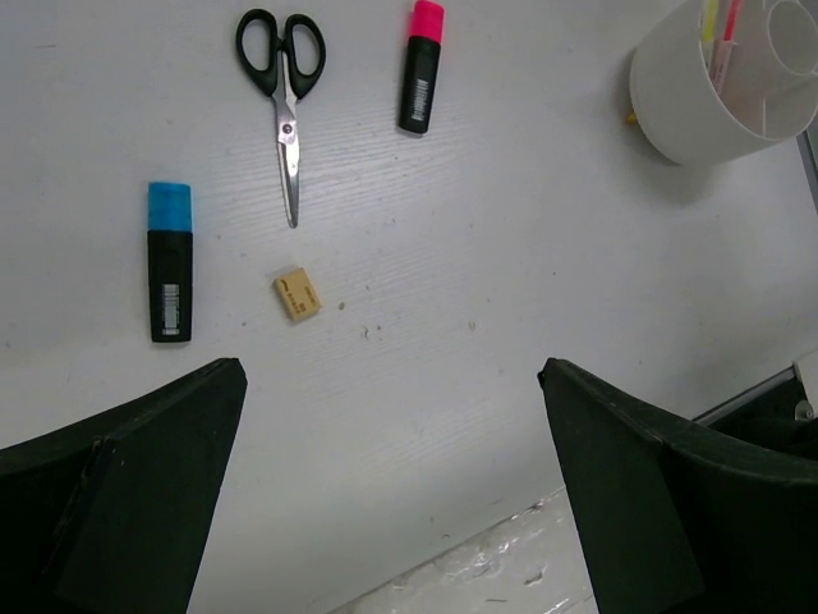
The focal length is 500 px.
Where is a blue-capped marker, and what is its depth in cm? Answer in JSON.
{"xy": [169, 198], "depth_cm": 32.3}
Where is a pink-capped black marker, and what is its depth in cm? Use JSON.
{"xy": [422, 73], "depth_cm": 39.3}
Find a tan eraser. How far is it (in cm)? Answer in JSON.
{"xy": [299, 297], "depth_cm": 35.2}
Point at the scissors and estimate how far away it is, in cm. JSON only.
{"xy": [299, 83], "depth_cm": 36.6}
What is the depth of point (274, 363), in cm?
35.3
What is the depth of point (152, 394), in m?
0.111
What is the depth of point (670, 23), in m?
0.421
